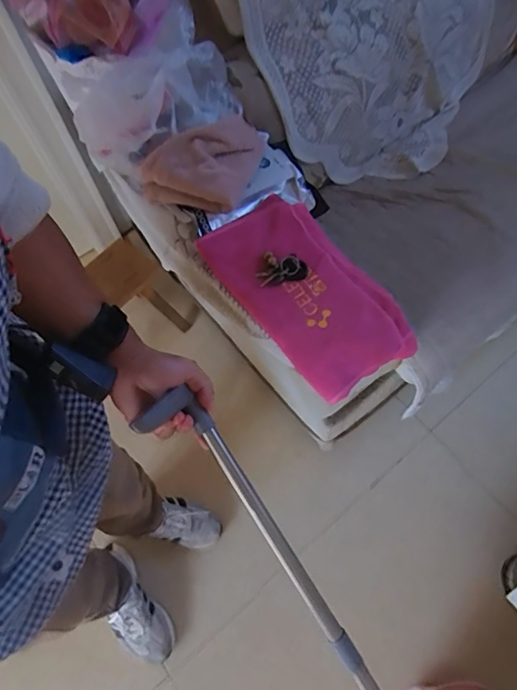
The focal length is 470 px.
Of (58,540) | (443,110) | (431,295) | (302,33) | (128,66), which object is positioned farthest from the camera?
(443,110)

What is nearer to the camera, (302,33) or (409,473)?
(302,33)

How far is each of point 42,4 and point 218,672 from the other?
1.309 meters

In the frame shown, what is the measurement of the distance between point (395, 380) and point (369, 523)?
0.340 meters

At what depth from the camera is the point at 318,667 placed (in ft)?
3.605

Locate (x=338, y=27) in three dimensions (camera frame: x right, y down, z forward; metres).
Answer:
(0.153, -0.607, 0.858)

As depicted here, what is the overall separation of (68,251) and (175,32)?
524mm

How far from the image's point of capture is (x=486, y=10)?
37.82 inches

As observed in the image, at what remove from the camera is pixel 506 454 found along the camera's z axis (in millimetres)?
1181

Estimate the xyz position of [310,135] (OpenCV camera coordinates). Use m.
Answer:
(0.107, -0.431, 0.942)

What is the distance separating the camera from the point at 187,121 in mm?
746

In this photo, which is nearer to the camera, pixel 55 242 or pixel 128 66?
pixel 55 242

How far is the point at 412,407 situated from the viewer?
3.302 feet

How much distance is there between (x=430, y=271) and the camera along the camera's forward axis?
991 millimetres

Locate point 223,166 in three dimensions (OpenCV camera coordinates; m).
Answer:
(-0.057, -0.294, 0.757)

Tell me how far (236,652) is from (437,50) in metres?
1.401

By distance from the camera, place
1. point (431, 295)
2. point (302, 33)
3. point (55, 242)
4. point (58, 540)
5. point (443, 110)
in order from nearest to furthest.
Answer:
1. point (55, 242)
2. point (58, 540)
3. point (302, 33)
4. point (431, 295)
5. point (443, 110)

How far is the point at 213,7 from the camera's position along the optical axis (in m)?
0.786

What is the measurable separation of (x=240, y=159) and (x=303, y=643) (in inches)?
41.64

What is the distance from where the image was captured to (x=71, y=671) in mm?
1018

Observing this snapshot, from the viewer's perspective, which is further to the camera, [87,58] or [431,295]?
[431,295]

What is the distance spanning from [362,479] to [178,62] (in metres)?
0.975

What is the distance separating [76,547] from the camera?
0.640 m
